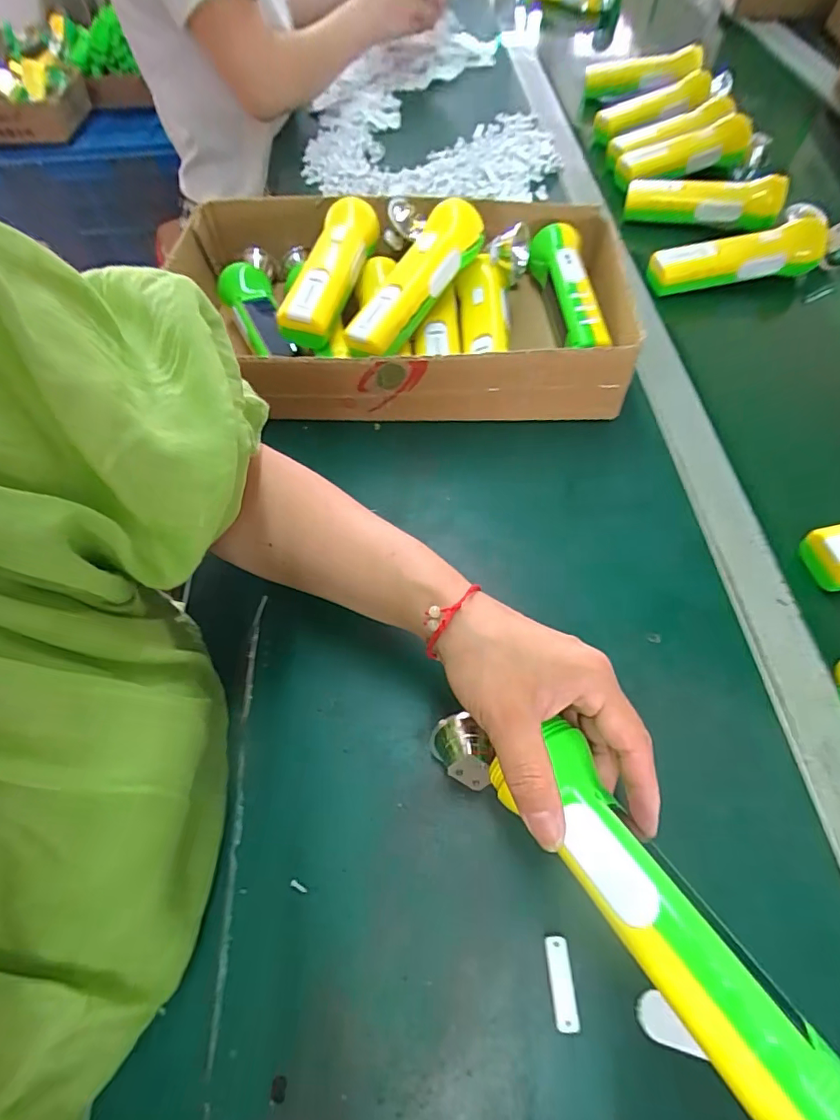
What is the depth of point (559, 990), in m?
0.256
